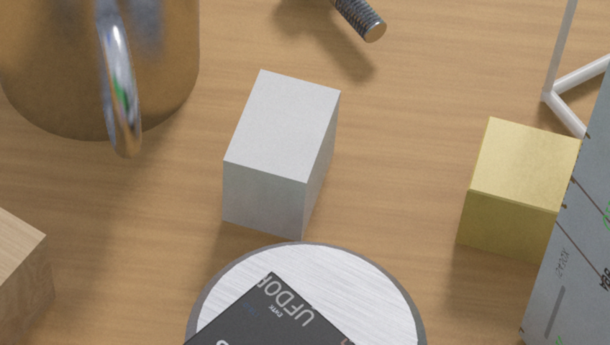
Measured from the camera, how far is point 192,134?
63.3 cm

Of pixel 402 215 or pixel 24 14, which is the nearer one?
pixel 24 14

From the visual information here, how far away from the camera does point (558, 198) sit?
579mm

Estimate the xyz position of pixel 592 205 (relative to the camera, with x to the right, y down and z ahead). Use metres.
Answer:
(0.091, 0.011, 0.496)

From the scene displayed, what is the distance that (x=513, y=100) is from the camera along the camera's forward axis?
65.2 cm

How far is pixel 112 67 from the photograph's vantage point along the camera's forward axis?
21.87 inches

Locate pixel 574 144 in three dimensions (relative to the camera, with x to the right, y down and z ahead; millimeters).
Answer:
(102, -11, 594)

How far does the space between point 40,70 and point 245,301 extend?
23.3 cm

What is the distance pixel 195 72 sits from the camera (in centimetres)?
64.1

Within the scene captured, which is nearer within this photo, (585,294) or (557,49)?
(585,294)

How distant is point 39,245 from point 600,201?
0.20 m

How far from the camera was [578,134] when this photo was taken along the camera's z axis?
0.63m

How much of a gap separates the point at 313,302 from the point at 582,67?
178mm

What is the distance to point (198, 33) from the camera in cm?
63.2

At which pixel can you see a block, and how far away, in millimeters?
(516, 190), 580 millimeters

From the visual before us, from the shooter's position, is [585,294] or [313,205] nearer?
[585,294]

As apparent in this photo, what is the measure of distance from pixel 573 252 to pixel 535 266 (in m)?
0.09

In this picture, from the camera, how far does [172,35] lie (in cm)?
59.8
